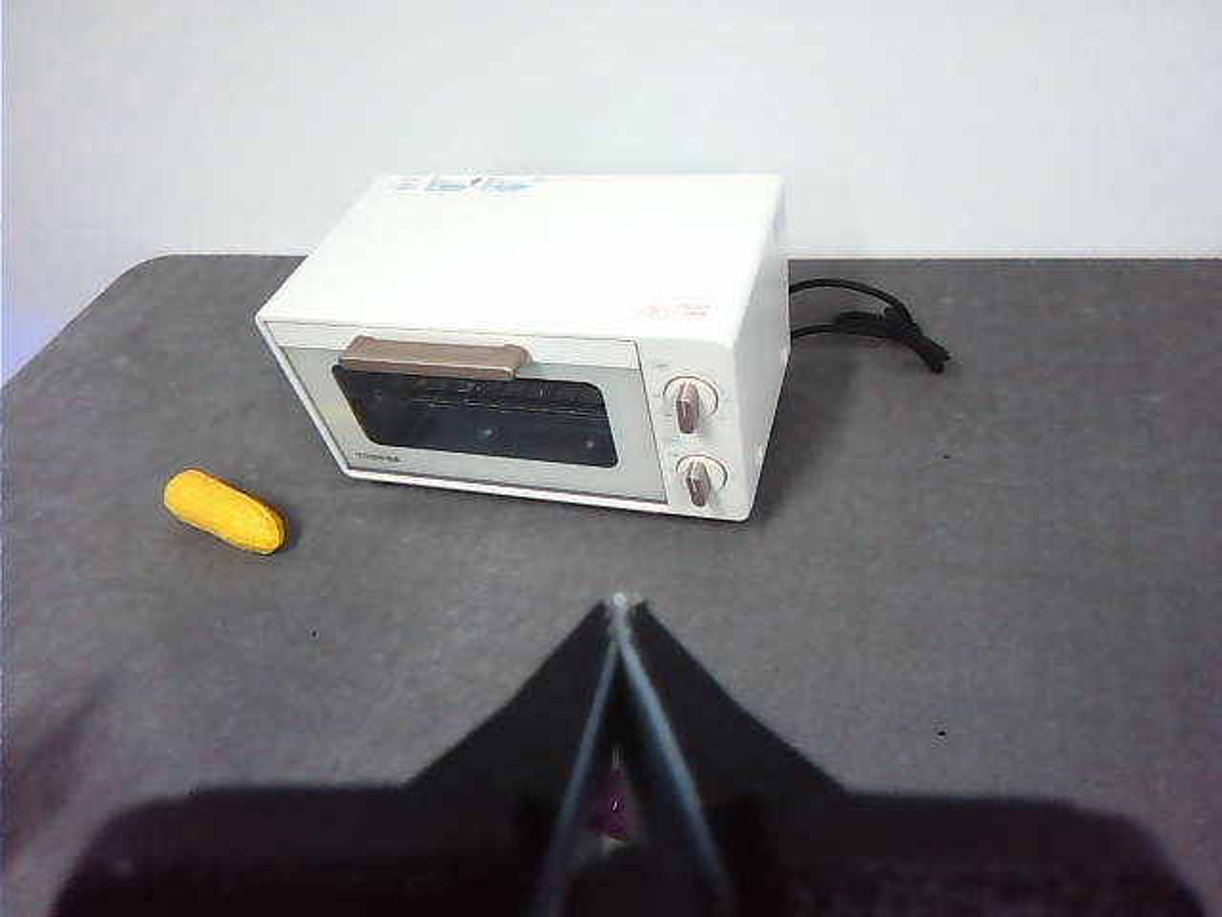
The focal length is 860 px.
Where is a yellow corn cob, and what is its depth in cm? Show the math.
Location: (197, 497)
Opposite edges: (214, 536), (236, 489)
Size in the image = sqrt((236 - 214)^2 + (536 - 489)^2) = 52 px
Actual size ≈ 4.3 cm
Distance from the camera = focal length * actual size / size in the image = 860 * 4.3 / 52 = 71.1 cm
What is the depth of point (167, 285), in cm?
109.5
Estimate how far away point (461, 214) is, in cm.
69.4
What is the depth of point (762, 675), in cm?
59.7
